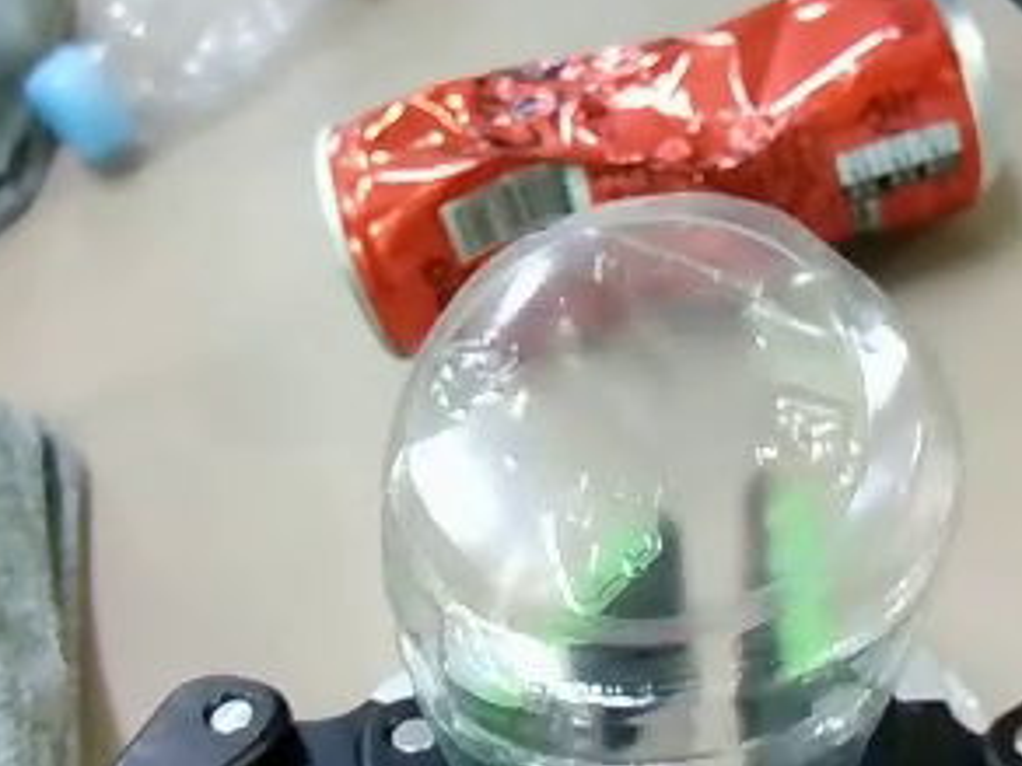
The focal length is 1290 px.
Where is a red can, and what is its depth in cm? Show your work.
Location: (831, 106)
Edge pixels: (342, 237), (984, 75)
Apparent span = √((984 − 342)² + (237 − 75)²) = 662 px
Physical span ≈ 12.2 cm
Depth = focal length × physical span ÷ apparent span = 1290 × 12.2 ÷ 662 = 23.8 cm
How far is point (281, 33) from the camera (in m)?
0.379
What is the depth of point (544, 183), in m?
0.237
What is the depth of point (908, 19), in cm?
22.9
